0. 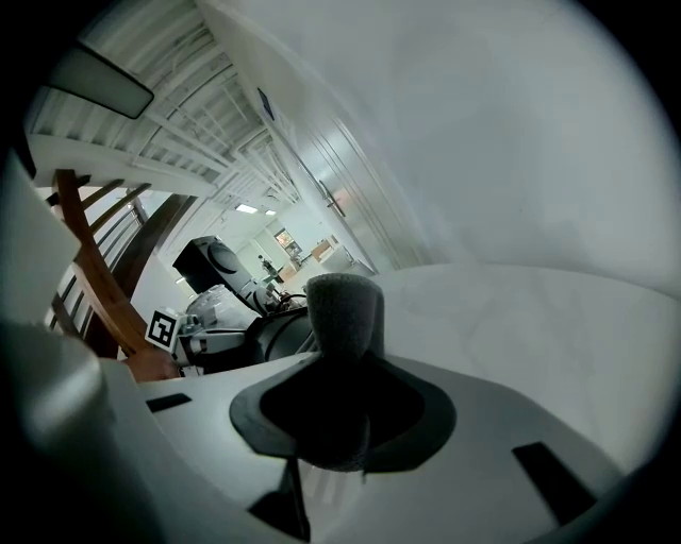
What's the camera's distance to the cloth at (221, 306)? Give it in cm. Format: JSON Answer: {"value_cm": 110.1}
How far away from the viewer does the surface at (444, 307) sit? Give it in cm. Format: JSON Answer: {"value_cm": 17.2}
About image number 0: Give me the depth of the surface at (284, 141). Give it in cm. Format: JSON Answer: {"value_cm": 113.0}
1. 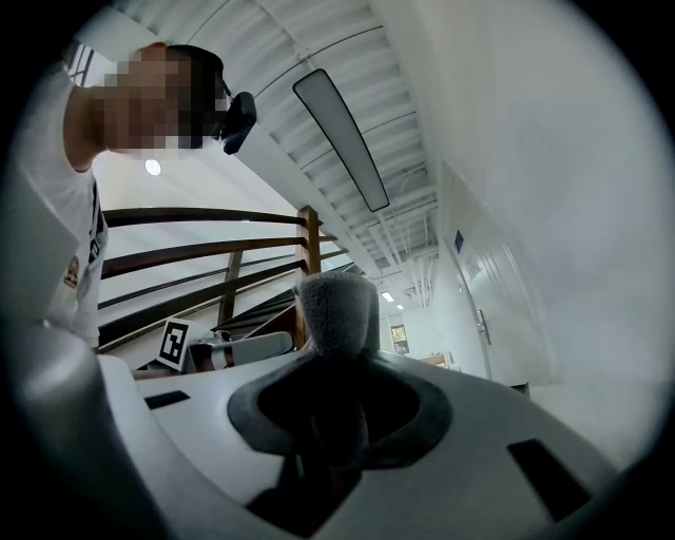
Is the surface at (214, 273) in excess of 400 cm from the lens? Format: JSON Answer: {"value": false}
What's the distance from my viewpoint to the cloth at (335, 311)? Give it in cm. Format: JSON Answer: {"value_cm": 8.9}
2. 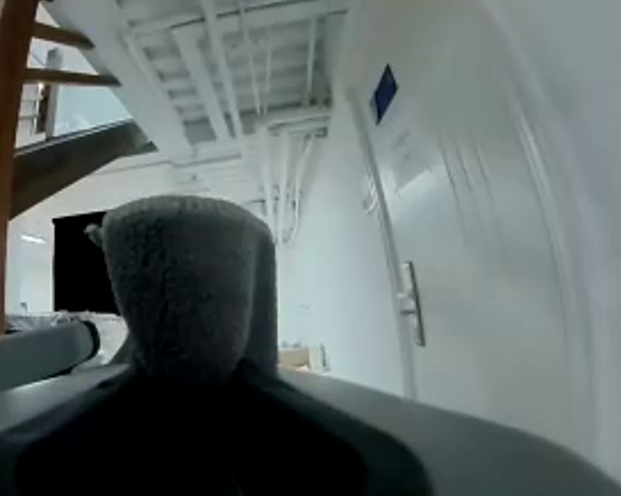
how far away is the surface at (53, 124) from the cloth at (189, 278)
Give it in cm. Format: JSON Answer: {"value_cm": 396.9}
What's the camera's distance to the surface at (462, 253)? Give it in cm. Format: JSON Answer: {"value_cm": 107.9}
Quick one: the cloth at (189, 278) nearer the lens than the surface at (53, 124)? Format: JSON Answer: {"value": true}
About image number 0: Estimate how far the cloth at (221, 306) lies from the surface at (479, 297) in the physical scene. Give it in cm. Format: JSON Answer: {"value_cm": 150.1}
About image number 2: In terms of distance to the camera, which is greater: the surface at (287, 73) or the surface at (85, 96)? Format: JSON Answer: {"value": "surface at (85, 96)"}
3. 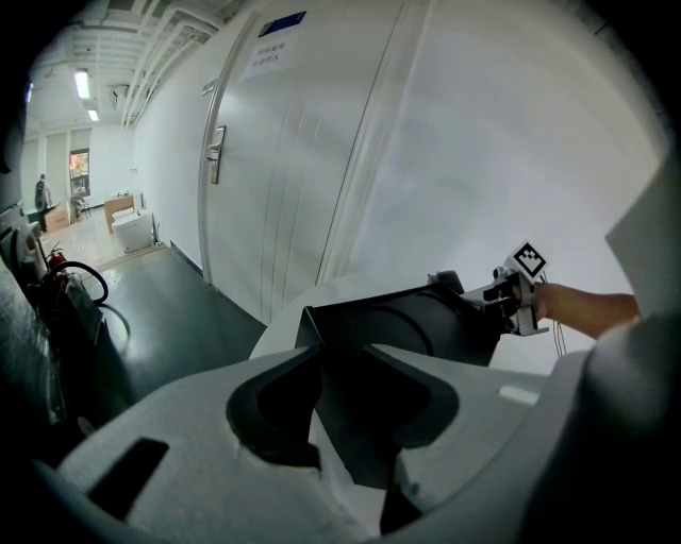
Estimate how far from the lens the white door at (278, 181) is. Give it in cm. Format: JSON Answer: {"value_cm": 60.5}
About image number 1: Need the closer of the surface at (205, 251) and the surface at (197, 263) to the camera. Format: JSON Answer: {"value": "surface at (205, 251)"}
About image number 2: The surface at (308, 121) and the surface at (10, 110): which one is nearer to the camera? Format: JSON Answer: {"value": "surface at (10, 110)"}
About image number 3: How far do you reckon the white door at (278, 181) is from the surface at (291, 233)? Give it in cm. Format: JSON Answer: {"value_cm": 22.8}
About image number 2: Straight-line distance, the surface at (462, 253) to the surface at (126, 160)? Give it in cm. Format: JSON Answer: {"value_cm": 287.6}
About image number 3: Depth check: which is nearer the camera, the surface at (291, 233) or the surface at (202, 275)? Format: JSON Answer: {"value": "surface at (291, 233)"}
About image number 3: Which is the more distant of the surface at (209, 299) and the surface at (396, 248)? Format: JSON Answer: {"value": "surface at (209, 299)"}
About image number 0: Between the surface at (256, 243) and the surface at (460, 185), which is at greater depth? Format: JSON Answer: {"value": "surface at (256, 243)"}
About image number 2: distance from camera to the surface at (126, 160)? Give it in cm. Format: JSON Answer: {"value_cm": 279.7}
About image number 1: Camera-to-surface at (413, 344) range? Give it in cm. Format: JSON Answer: {"value_cm": 430.7}
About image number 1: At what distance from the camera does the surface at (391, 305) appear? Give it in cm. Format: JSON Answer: {"value_cm": 467.8}
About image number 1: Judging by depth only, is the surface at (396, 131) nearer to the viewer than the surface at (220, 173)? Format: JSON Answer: {"value": true}
